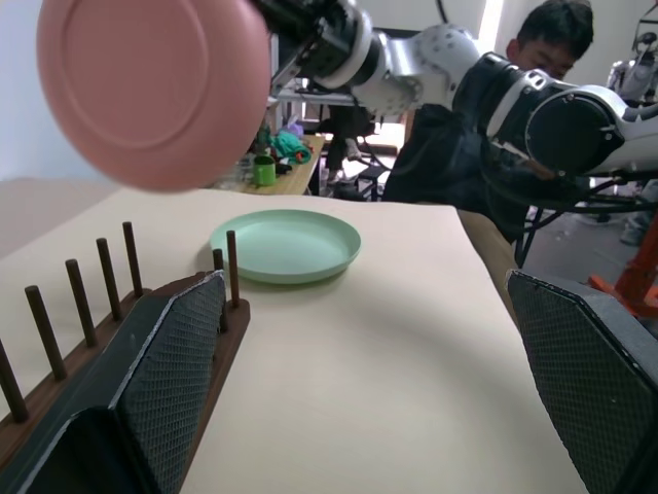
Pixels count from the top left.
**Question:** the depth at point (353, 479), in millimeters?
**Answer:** I'd say 251 millimeters.

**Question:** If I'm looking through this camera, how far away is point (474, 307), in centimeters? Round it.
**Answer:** That's 43 centimeters.

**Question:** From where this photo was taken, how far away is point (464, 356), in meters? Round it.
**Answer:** The depth is 0.36 meters.

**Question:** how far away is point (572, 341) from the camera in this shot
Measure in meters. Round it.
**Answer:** It's roughly 0.08 meters from the lens.

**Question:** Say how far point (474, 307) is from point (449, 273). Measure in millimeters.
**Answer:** Close to 75 millimeters.

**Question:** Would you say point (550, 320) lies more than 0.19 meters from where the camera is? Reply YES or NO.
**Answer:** NO

